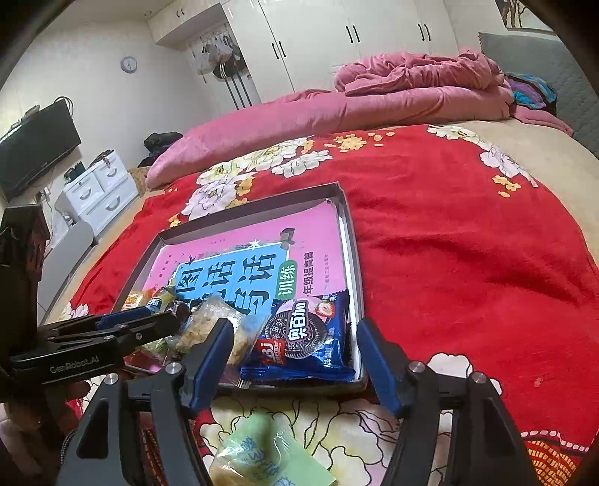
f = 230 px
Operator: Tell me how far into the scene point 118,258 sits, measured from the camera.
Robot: About 39.6 cm
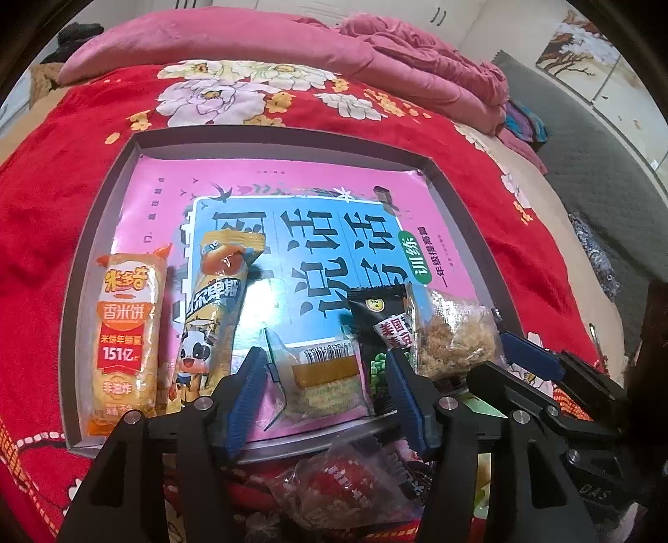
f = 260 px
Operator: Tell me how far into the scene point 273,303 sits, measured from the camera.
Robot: About 14.8 cm
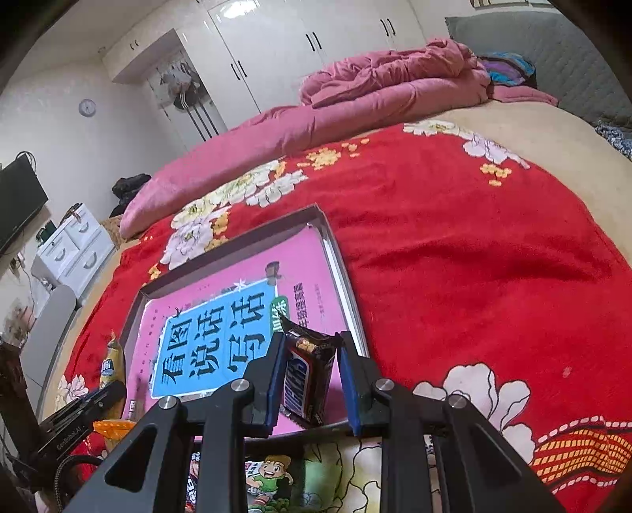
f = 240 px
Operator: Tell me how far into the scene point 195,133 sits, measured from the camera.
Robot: About 262.8 cm
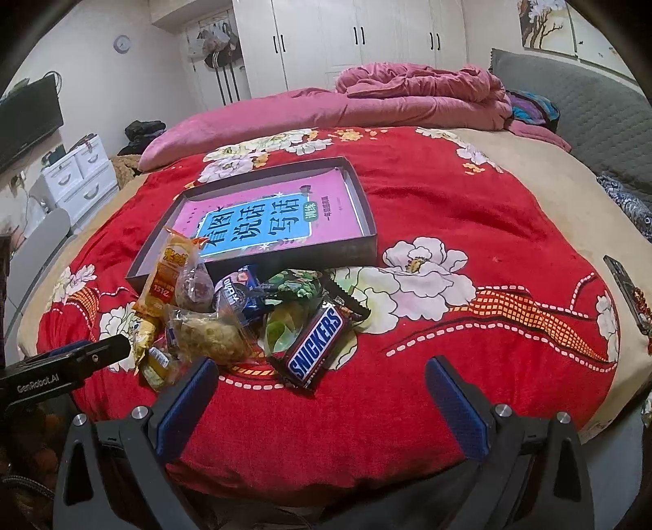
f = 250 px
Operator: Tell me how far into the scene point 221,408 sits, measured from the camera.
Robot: About 16.7 cm
